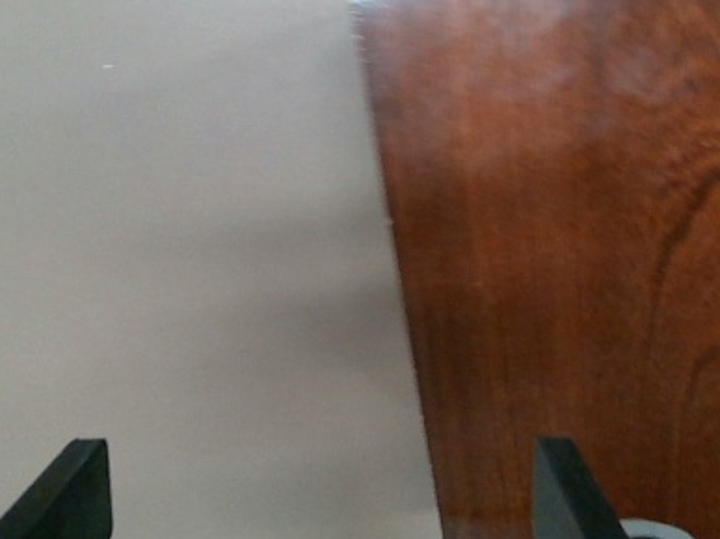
Query: How far apart sideways are the gripper tips and the dark mahogany box at [659, 231], and in what direction? Round it. Reply in plain English.
Result: The side offset from the fingertips to the dark mahogany box at [659, 231] works out to 6 inches to the right.
Query: Report the depth value at the dark mahogany box at [659, 231]. Round it. Reply in plain English.
Result: Seen from the camera, the dark mahogany box at [659, 231] lies at a depth of 14 inches.
